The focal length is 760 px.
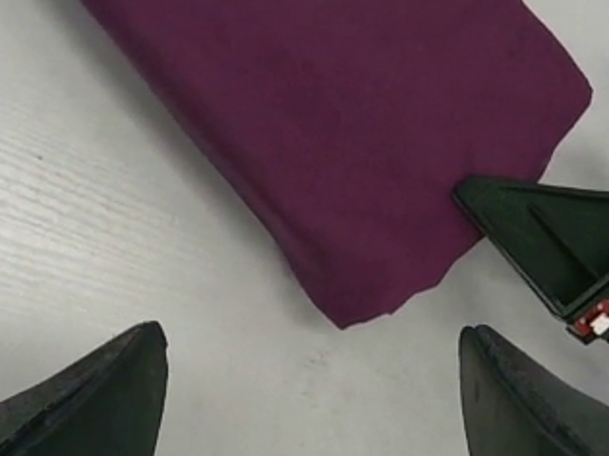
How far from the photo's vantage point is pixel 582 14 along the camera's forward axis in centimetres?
49.7

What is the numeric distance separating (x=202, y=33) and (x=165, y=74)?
24mm

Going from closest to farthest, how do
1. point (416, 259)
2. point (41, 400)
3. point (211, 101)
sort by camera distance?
point (41, 400)
point (211, 101)
point (416, 259)

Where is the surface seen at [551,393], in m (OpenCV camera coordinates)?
(0.034, 0.023, 0.102)

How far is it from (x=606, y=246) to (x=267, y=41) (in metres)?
0.18

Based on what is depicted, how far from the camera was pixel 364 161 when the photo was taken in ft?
1.19

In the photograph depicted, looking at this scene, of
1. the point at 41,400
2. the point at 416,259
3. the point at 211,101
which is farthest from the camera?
the point at 416,259

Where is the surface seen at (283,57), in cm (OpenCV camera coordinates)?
(-0.9, -7.7, 34.8)

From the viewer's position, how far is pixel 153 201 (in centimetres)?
37.1

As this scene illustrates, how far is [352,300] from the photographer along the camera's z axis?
36.8 centimetres

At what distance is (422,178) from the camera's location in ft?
1.22

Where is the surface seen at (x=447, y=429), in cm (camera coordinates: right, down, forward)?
(8.3, 11.7, 43.4)

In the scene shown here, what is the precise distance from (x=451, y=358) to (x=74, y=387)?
1.163 feet

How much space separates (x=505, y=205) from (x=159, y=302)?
0.569ft

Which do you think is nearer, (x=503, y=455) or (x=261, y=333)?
(x=503, y=455)

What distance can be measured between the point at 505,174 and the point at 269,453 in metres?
0.19

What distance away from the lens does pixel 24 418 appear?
95 millimetres

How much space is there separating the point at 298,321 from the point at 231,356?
0.04 m

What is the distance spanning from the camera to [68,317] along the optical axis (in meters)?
0.35

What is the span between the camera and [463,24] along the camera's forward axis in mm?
379

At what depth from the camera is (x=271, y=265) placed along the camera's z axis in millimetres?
394

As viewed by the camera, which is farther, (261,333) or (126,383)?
(261,333)
